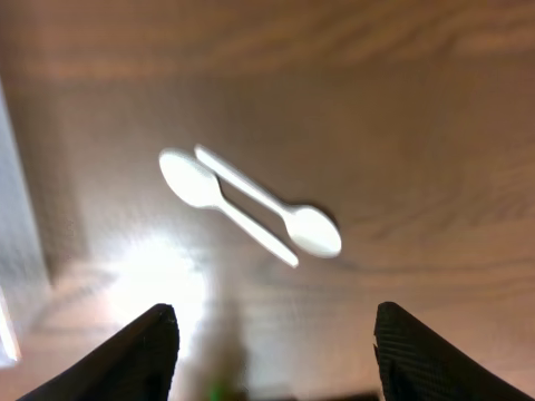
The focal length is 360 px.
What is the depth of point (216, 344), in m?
0.392
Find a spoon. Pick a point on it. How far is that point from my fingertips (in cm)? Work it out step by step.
Where the fingertips would meet: at (269, 331), depth ≈ 9.5 cm
Spoon: at (192, 182), depth ≈ 34.0 cm
Forward = object depth − fingertip depth = 34.0 − 9.5 = 24.5 cm
Right of the fingertips ≈ -7.3 cm
Down from the fingertips ≈ -5.1 cm
Distance = √(forward² + right² + down²) = √(24.5² + (-7.3)² + (-5.1)²) = 26.1 cm
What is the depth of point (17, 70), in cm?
29.9
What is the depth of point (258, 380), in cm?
41.0
